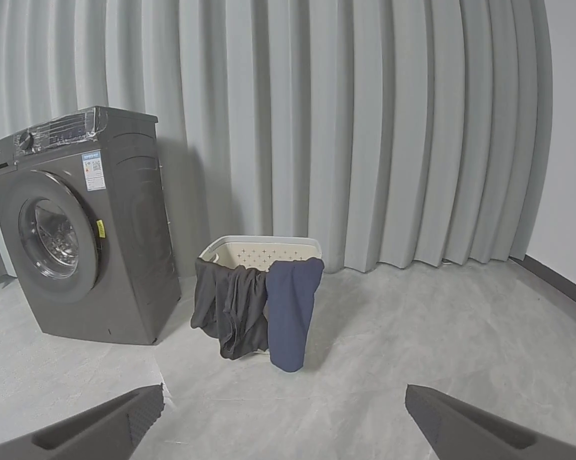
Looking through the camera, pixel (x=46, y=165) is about 0.611 m away.
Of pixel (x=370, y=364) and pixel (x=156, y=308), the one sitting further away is pixel (x=156, y=308).
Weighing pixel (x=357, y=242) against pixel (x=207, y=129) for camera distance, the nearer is pixel (x=207, y=129).
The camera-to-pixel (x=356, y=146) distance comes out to 1.248 m.
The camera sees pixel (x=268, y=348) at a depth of 0.752 m.
